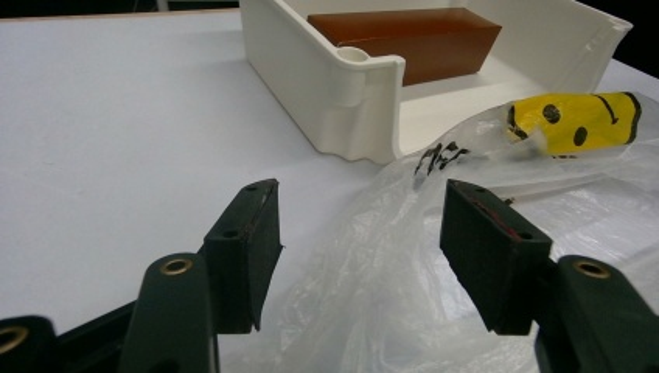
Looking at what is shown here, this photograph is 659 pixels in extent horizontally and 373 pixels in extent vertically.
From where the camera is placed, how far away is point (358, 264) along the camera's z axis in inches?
6.84

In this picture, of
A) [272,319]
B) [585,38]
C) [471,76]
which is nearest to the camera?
[272,319]

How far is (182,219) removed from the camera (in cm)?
17.9

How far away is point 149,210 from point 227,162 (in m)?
0.05

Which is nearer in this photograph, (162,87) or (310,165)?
(310,165)

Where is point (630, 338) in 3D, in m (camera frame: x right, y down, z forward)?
(0.045, 0.023, 0.050)

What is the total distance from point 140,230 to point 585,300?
0.589 feet

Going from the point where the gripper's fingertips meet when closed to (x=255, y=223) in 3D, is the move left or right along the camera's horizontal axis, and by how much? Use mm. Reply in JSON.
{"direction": "left", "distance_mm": 27}

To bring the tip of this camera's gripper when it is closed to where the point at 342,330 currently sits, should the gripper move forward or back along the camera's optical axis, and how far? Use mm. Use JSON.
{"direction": "forward", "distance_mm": 38}

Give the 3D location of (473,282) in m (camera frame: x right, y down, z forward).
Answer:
(0.037, 0.024, 0.085)

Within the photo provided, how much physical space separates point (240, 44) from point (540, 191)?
0.937ft

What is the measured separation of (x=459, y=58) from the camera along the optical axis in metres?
0.33

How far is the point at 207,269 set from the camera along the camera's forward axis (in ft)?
0.23

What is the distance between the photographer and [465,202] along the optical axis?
0.289 feet

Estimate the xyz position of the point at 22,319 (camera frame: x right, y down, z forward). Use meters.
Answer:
(-0.050, 0.022, 0.054)

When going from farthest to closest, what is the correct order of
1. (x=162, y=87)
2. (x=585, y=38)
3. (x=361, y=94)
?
(x=585, y=38)
(x=162, y=87)
(x=361, y=94)

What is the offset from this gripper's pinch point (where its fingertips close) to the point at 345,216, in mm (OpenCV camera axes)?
(0, 11, 85)

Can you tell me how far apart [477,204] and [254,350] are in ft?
0.36

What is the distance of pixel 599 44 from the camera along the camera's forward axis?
286 millimetres

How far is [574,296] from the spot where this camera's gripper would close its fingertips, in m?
0.06

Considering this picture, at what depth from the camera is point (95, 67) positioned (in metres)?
0.26

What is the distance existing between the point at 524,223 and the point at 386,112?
0.406 feet

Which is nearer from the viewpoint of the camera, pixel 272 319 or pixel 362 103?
pixel 272 319

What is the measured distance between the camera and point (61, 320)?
0.450 feet

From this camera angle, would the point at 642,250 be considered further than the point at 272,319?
Yes

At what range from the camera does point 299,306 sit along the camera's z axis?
0.16 m

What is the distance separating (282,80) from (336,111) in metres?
0.07
